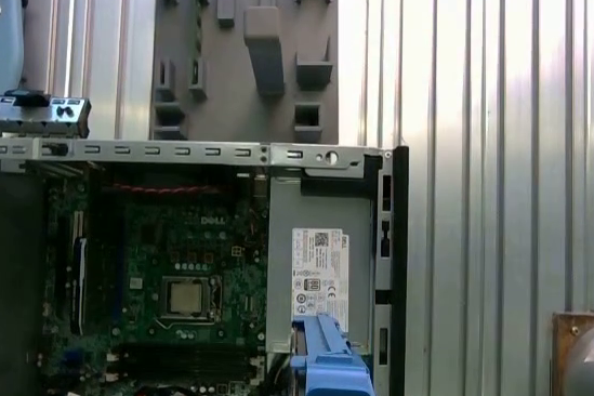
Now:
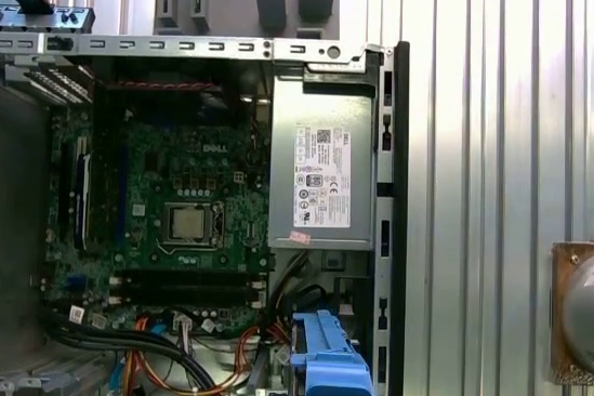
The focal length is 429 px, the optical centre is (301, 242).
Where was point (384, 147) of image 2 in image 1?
[383, 253]
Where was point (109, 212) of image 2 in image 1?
[106, 290]
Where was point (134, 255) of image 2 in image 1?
[132, 329]
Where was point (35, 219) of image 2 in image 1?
[31, 295]
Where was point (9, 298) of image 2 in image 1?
[5, 381]
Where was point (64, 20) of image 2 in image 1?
[60, 113]
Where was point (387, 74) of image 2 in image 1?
[386, 178]
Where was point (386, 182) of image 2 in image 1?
[385, 289]
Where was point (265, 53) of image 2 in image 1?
[262, 158]
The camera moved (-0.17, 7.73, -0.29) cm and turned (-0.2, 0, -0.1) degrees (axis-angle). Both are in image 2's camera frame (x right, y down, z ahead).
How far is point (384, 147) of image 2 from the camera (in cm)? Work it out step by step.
In image 1: (383, 253)
Lens distortion: small
Corrected for the turn = (383, 253) rotated by (0.2, 0, 0.1) degrees = (383, 252)
Disparity in y = 252 - 147 = 105 px
Pixels from centre = 252 - 242 = 10 px
Depth = (focal length × move down - pixels from centre × move ahead) / disparity = (429 × 7.73 - 10 × (-0.29)) / 105 = (3316.17 - (-2.9)) / 105 = 3319.07 / 105 = 31.6 cm
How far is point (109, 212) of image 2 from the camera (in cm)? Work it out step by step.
In image 1: (106, 290)
Lens distortion: small
Corrected for the turn = (106, 290) rotated by (0.2, 0, 0.1) degrees = (106, 288)
Disparity in y = 288 - 212 = 76 px
Pixels from centre = 288 - 242 = 46 px
Depth = (focal length × move down - pixels from centre × move ahead) / disparity = (429 × 7.73 - 46 × (-0.29)) / 76 = (3316.17 - (-13.34)) / 76 = 3329.51 / 76 = 43.8 cm
